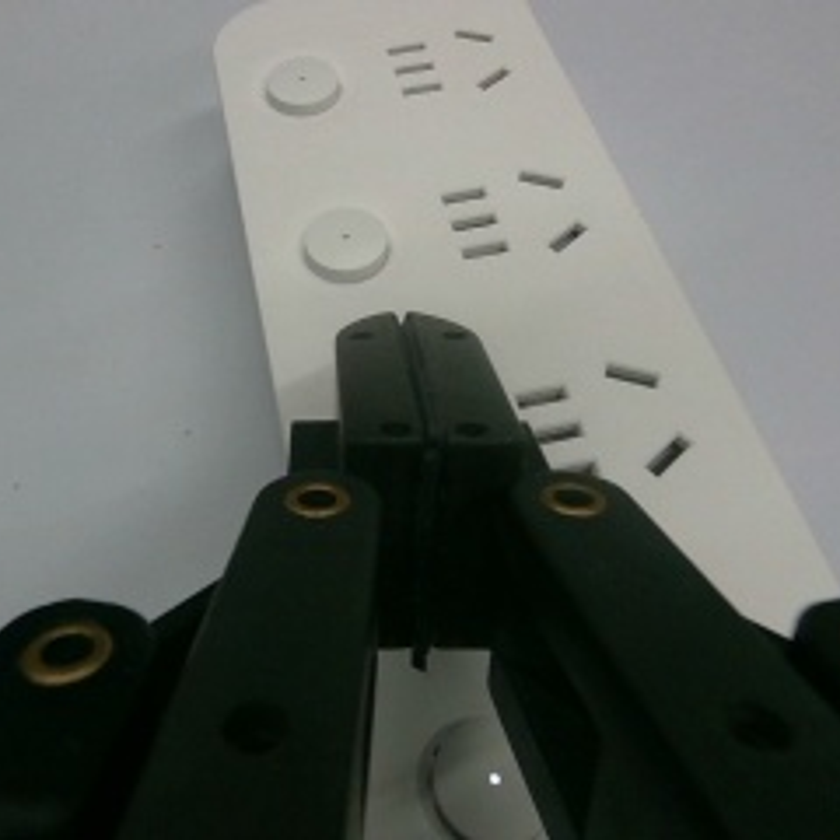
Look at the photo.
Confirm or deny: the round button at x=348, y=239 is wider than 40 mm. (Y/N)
N.
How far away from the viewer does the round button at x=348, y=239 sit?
12.7 cm.
